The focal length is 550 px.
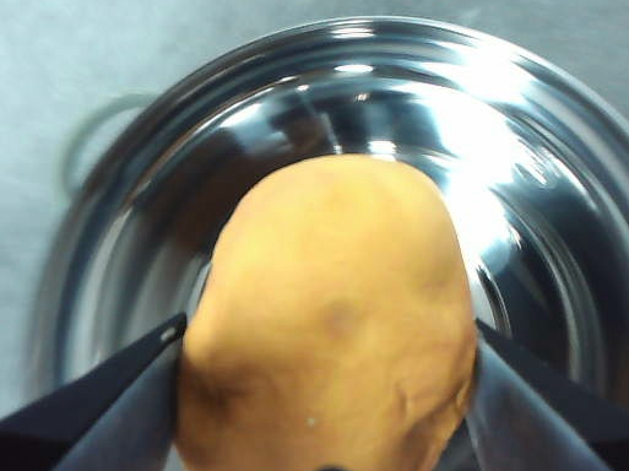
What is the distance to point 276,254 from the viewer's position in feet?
0.341

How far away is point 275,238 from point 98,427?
0.141 ft

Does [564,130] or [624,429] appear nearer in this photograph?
[624,429]

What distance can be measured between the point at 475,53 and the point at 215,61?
0.351 feet

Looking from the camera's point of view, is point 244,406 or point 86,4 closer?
point 244,406

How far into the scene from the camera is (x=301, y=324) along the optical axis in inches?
3.91

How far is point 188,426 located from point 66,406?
0.030 m

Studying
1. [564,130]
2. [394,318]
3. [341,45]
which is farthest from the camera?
[341,45]

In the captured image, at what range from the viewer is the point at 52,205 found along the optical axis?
406 mm

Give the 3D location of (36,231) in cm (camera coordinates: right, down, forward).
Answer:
(-19.9, -0.3, 40.2)

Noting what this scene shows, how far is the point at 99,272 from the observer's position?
23.7cm

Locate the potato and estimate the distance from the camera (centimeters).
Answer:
[332,339], 10.0 centimeters

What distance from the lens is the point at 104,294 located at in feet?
0.787

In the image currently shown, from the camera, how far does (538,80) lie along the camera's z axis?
0.670 feet

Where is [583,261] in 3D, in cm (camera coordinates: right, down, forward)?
(10.4, 1.0, 21.4)

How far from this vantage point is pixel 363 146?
254mm

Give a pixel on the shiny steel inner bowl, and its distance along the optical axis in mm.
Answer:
(511, 172), 232 mm

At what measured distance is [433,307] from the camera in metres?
0.106

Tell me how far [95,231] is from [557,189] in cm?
19.0
